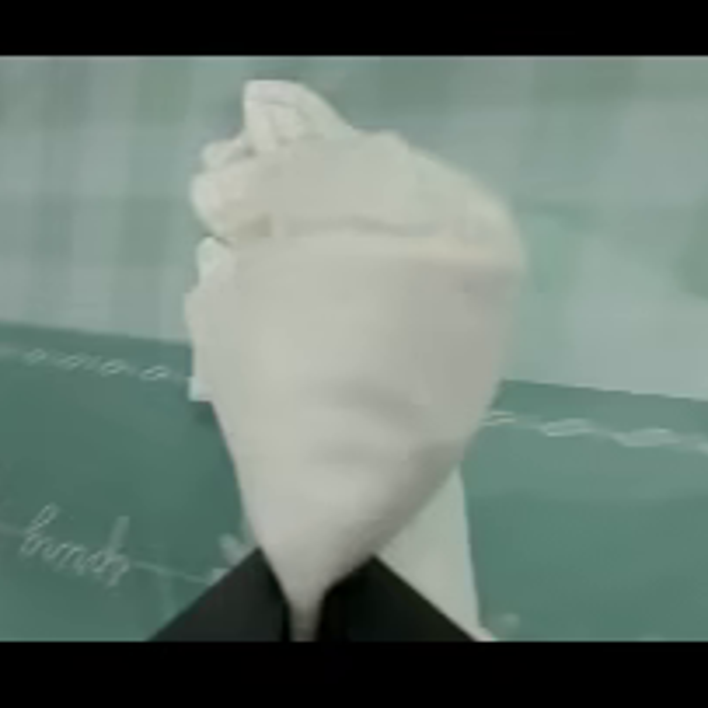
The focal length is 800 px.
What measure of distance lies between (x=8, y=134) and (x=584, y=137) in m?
0.366

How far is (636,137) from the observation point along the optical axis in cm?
33.4

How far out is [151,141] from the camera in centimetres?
45.8

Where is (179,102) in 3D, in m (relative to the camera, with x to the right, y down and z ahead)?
(-0.097, -0.140, 0.447)

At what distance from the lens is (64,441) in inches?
19.62

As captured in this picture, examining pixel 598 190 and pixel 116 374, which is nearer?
pixel 598 190

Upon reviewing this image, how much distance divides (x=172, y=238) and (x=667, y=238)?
0.257 m

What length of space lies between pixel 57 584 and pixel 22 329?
16.8 cm

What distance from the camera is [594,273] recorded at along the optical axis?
347mm

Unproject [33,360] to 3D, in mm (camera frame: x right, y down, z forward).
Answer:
(-210, 4, 511)

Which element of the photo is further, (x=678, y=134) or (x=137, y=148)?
(x=137, y=148)

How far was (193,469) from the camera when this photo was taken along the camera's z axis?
45.2 cm

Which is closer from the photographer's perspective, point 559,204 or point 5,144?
point 559,204

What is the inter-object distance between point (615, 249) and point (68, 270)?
1.064 feet

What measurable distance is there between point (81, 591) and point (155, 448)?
0.371ft

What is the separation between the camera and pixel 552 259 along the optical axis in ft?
1.161

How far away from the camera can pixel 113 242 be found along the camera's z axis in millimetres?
473

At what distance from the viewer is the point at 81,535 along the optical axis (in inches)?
19.35

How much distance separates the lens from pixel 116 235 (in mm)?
472

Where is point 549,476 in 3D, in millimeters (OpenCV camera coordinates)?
(88, 55, 364)
